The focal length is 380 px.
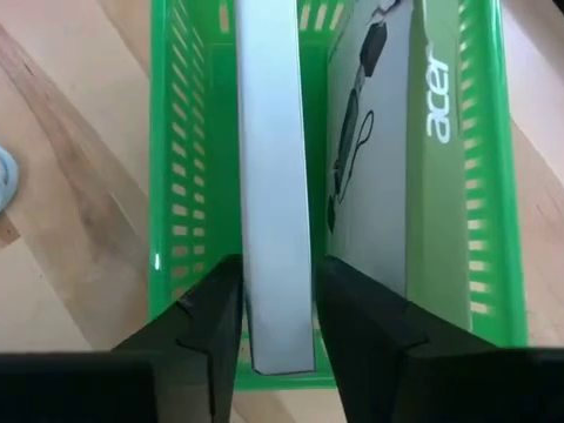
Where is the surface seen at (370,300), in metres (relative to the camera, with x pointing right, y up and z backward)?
(0.018, -0.018, -0.080)

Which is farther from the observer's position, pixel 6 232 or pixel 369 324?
pixel 6 232

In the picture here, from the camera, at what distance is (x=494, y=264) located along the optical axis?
0.13m

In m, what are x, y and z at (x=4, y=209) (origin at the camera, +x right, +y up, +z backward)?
(-0.126, 0.001, -0.162)

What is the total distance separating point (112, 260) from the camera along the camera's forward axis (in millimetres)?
165

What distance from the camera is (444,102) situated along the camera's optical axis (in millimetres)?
93

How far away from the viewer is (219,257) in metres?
0.17

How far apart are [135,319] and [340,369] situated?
0.354ft

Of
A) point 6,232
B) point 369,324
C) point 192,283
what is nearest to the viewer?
point 369,324

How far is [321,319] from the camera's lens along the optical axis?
101 millimetres

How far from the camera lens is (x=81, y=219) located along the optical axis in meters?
0.17

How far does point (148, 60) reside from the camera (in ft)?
0.57

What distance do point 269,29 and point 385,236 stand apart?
0.06m

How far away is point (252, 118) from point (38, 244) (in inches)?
5.14

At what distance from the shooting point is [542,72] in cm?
19.2

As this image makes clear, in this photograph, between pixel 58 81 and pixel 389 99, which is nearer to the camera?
pixel 389 99

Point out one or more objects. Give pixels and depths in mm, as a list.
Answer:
- green basket [163,176]: 116 mm

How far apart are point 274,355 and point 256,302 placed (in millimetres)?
12
